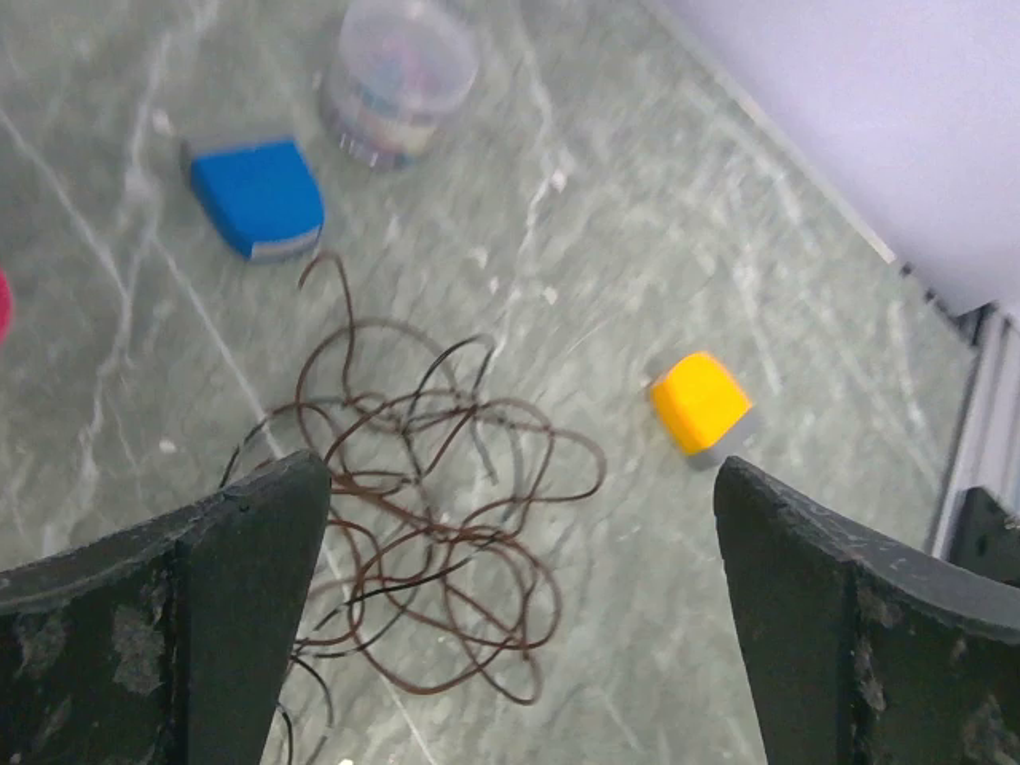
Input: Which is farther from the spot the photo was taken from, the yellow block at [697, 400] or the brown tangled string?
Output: The yellow block is further.
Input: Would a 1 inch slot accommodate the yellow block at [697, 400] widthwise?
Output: no
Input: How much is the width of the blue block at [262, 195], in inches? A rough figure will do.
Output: It measures about 2 inches.
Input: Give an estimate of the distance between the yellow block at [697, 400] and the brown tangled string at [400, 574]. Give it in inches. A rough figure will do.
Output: Roughly 7 inches in a straight line.
